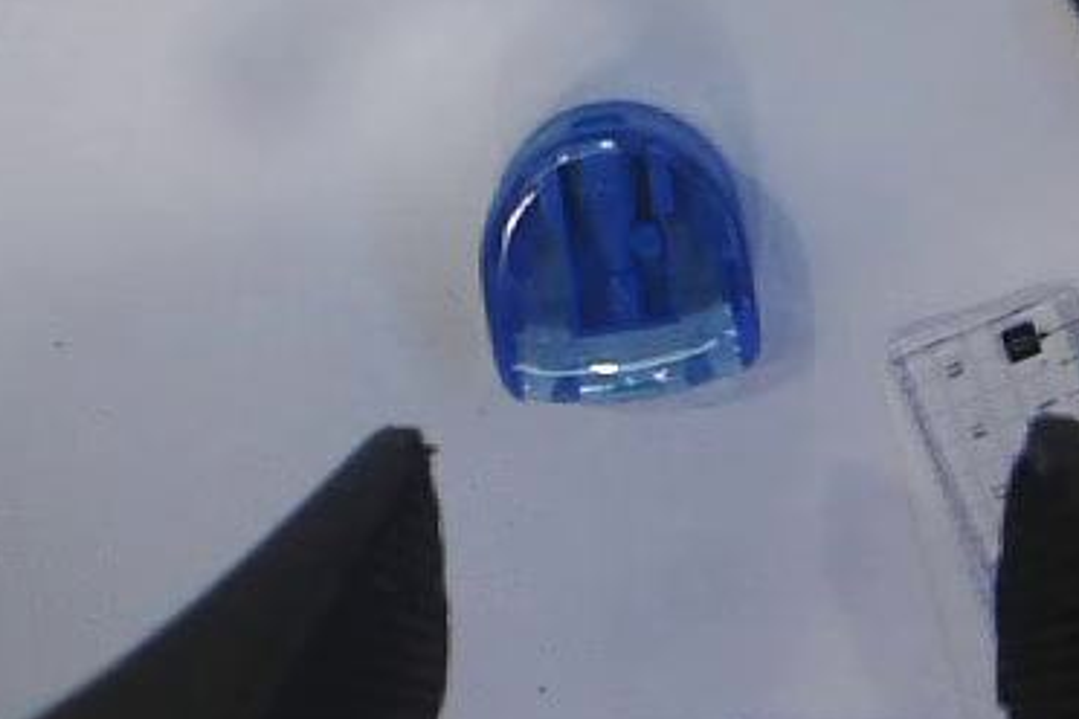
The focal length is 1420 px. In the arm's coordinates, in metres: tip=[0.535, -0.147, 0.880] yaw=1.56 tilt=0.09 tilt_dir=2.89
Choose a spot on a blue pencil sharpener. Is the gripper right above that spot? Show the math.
Blue pencil sharpener: at (616, 242)
Spot straight below the gripper: (692, 192)
Gap right in the image ≈ -0.010 m
Gap up in the image ≈ -0.006 m
Image right, in the arm's axes = (cos(yaw), sin(yaw)) = (cos(1.56), sin(1.56)) = (0.011, 1.000)
Image up, in the arm's axes = (-sin(yaw), cos(yaw)) = (-1.000, 0.011)
Move = gap right × image right + gap up × image up = -0.010 × (0.011, 1.000) + (-0.006) × (-1.000, 0.011) = (0.006, -0.010) m
New position = tip + move = (0.535, -0.147) + (0.006, -0.010) = (0.541, -0.157) m
Distance to move = √(0.006² + (-0.010)²) = 0.012 m
Lined up (within 0.02 m)? 0.012 < 0.02, so yes
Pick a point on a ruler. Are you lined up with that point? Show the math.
Ruler: at (976, 372)
Spot straight below the gripper: (692, 192)
Gap right in the image ≈ 0.042 m
Gap up in the image ≈ -0.035 m
Image right, in the arm's axes = (cos(yaw), sin(yaw)) = (cos(1.56), sin(1.56)) = (0.011, 1.000)
Image up, in the arm's axes = (-sin(yaw), cos(yaw)) = (-1.000, 0.011)
Move = gap right × image right + gap up × image up = 0.042 × (0.011, 1.000) + (-0.035) × (-1.000, 0.011) = (0.035, 0.042) m
New position = tip + move = (0.535, -0.147) + (0.035, 0.042) = (0.570, -0.105) m
Distance to move = √(0.035² + 0.042²) = 0.055 m
Lined up (within 0.02 m)? 0.055 ≥ 0.02, so no
